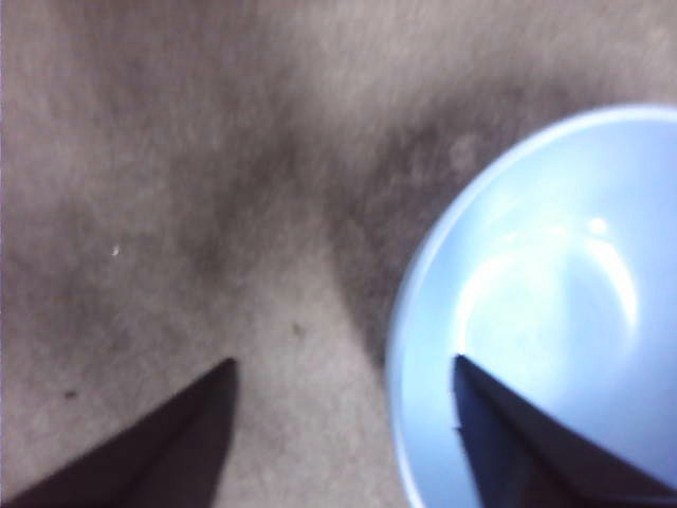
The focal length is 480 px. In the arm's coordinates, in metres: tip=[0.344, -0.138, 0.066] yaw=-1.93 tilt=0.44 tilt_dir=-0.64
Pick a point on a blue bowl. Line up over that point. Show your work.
Blue bowl: pixel (544, 275)
Spot straight below the gripper: (333, 348)
Offset right in the image ≈ 0.072 m
Offset up in the image ≈ 0.024 m
Image right, in the arm's axes = (cos(yaw), sin(yaw)) = (cos(-1.93), sin(-1.93)) = (-0.352, -0.936)
Image up, in the arm's axes = (-sin(yaw), cos(yaw)) = (0.936, -0.352)
Move = offset right × image right + offset up × image up = 0.072 × (-0.352, -0.936) + 0.024 × (0.936, -0.352) = (-0.003, -0.076) m
Target = tip + move = (0.344, -0.138) + (-0.003, -0.076) = (0.341, -0.214) m
Length of the move = √((-0.003)² + (-0.076)²) = 0.076 m
Lined up already (within 0.02 m)? 0.076 ≥ 0.02, so no
